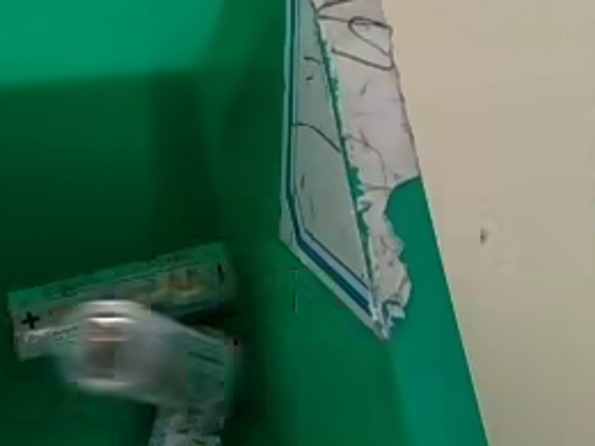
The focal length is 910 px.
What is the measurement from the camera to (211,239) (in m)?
0.21

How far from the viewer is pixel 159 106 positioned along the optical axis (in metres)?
0.22

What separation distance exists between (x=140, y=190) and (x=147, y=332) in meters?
0.04

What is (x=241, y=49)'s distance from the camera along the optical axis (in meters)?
0.19

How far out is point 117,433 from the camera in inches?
7.76

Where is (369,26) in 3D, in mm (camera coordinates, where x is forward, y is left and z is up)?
(147, -11, 32)

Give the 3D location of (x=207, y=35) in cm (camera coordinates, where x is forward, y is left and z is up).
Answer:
(20.3, 2.0, 4.3)

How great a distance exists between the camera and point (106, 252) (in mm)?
206

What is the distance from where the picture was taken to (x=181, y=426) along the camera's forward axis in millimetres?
189

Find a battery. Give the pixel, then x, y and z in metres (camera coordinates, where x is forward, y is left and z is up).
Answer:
(106,346), at (0.178, 0.038, -0.025)

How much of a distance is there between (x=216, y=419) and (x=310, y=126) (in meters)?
0.07

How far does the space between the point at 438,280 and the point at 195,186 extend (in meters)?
0.09

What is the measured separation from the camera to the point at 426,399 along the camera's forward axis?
130 millimetres

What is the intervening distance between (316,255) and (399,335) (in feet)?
0.10

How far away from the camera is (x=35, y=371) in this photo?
0.19 metres
